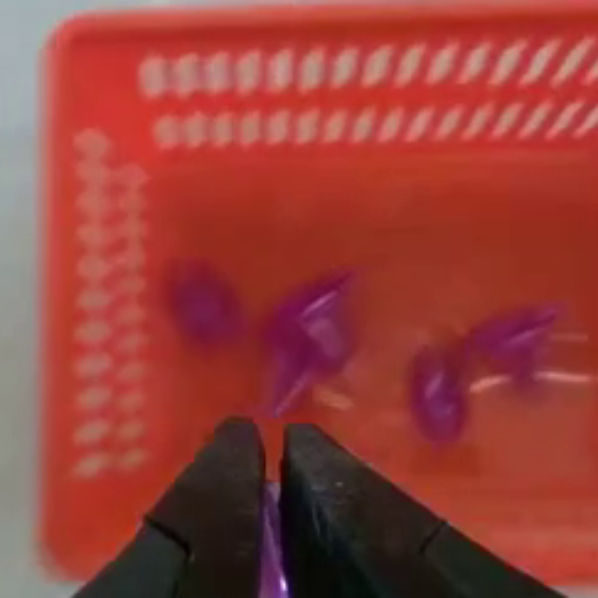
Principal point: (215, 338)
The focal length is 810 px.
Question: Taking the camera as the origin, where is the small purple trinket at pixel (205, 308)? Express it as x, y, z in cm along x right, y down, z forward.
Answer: [-0.1, -0.5, 20.7]

